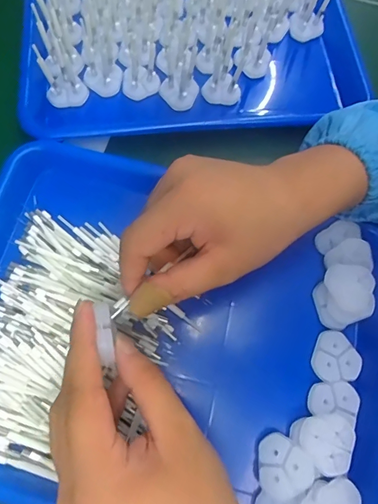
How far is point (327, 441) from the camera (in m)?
0.273
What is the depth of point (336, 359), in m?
0.303
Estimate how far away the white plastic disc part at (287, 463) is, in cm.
27.1
